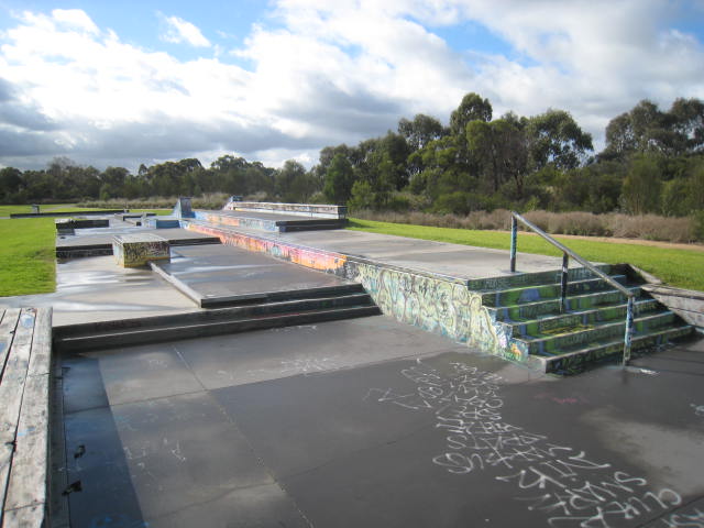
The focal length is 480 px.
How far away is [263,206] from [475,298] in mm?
21317

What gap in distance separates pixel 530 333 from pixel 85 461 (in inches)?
186

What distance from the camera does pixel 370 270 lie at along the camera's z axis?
8.19 meters

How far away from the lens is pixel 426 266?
25.3 ft

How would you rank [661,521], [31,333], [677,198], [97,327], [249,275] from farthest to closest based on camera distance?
[677,198] → [249,275] → [97,327] → [31,333] → [661,521]

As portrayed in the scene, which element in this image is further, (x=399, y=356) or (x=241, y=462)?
(x=399, y=356)

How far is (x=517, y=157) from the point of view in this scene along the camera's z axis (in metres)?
35.0

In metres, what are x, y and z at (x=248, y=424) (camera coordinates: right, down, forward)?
(-0.89, 1.37, 4.12)

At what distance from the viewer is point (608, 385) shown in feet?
16.3

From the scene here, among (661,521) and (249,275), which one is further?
(249,275)

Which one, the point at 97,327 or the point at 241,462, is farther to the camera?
the point at 97,327

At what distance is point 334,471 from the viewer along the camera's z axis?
3.40 metres

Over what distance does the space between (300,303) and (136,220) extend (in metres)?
22.7

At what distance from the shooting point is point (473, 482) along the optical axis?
3250mm

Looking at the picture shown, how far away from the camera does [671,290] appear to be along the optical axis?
703 centimetres

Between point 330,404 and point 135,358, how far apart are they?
2.71m

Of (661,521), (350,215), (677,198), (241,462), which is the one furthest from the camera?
(350,215)

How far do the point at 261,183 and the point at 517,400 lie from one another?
61411 millimetres

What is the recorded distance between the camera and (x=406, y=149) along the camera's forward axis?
46000 millimetres

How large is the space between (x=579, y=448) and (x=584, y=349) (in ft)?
7.57

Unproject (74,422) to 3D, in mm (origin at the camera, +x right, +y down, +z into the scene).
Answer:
(-2387, 1366, 4148)

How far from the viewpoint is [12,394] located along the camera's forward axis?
3529mm

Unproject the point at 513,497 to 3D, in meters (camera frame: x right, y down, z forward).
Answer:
(1.03, 1.49, 3.09)
